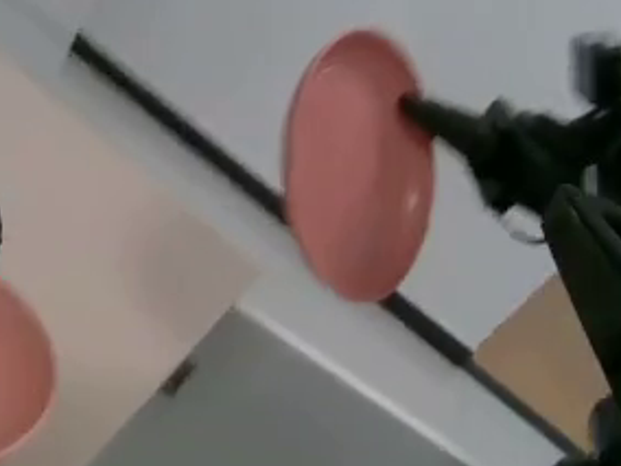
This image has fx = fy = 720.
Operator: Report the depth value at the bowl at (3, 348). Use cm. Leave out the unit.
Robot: 42.7
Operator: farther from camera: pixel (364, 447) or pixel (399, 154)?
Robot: pixel (364, 447)
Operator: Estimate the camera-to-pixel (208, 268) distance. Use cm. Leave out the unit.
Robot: 69.0
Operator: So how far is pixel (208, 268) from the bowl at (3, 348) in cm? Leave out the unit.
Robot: 28.1
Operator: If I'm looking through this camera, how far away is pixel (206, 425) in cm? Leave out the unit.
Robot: 79.4
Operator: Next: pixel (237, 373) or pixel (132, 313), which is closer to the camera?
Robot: pixel (132, 313)
